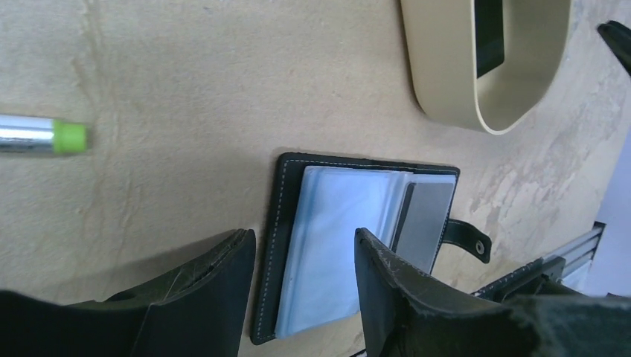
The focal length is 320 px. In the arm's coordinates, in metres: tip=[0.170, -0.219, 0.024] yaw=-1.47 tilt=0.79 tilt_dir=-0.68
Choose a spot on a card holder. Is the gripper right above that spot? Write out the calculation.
Card holder: at (279, 223)
Going straight down, the gripper lands at: (289, 226)
Error right in the image ≈ -0.005 m
Error up in the image ≈ 0.002 m
Image right, in the arm's axes = (cos(yaw), sin(yaw)) = (cos(-1.47), sin(-1.47)) = (0.101, -0.995)
Image up, in the arm's axes = (-sin(yaw), cos(yaw)) = (0.995, 0.101)
Move = error right * image right + error up * image up = -0.005 * (0.101, -0.995) + 0.002 * (0.995, 0.101) = (0.001, 0.005) m
New position = tip + move = (0.170, -0.219) + (0.001, 0.005) = (0.171, -0.214) m
Length of the move = sqrt(0.001^2 + 0.005^2) = 0.005 m
Lined up (within 0.02 m)? 0.005 < 0.02, so yes
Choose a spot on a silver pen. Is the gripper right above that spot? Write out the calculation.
Silver pen: at (41, 135)
Going straight down, the gripper lands at: (289, 226)
Error right in the image ≈ -0.085 m
Error up in the image ≈ 0.053 m
Image right, in the arm's axes = (cos(yaw), sin(yaw)) = (cos(-1.47), sin(-1.47)) = (0.101, -0.995)
Image up, in the arm's axes = (-sin(yaw), cos(yaw)) = (0.995, 0.101)
Move = error right * image right + error up * image up = -0.085 * (0.101, -0.995) + 0.053 * (0.995, 0.101) = (0.044, 0.090) m
New position = tip + move = (0.170, -0.219) + (0.044, 0.090) = (0.214, -0.129) m
Length of the move = sqrt(0.044^2 + 0.090^2) = 0.100 m
Lined up (within 0.02 m)? 0.100 >= 0.02, so no
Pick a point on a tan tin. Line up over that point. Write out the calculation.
Tan tin: at (489, 77)
Going straight down, the gripper lands at: (289, 226)
Error right in the image ≈ 0.165 m
Error up in the image ≈ 0.073 m
Image right, in the arm's axes = (cos(yaw), sin(yaw)) = (cos(-1.47), sin(-1.47)) = (0.101, -0.995)
Image up, in the arm's axes = (-sin(yaw), cos(yaw)) = (0.995, 0.101)
Move = error right * image right + error up * image up = 0.165 * (0.101, -0.995) + 0.073 * (0.995, 0.101) = (0.089, -0.157) m
New position = tip + move = (0.170, -0.219) + (0.089, -0.157) = (0.259, -0.376) m
Length of the move = sqrt(0.089^2 + (-0.157)^2) = 0.180 m
Already lined up (within 0.02 m)? 0.180 >= 0.02, so no
